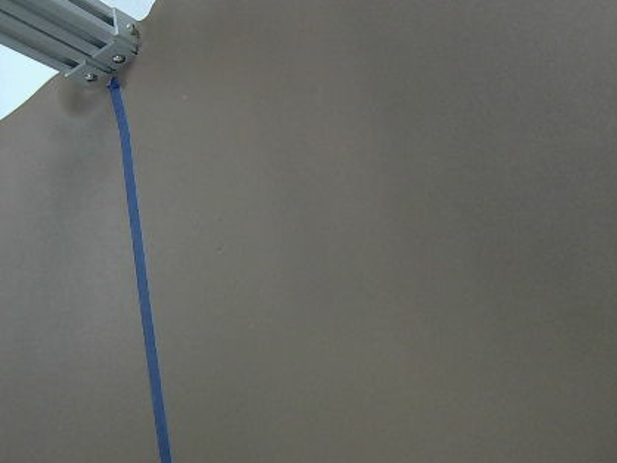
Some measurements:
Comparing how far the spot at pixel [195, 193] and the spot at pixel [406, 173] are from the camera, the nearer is the spot at pixel [406, 173].
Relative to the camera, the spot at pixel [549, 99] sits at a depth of 36.2 cm.
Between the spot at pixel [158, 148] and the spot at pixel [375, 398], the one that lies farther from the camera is the spot at pixel [158, 148].
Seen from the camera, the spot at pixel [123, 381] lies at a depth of 49.2 cm.
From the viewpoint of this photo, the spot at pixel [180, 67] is 52.2 cm away.
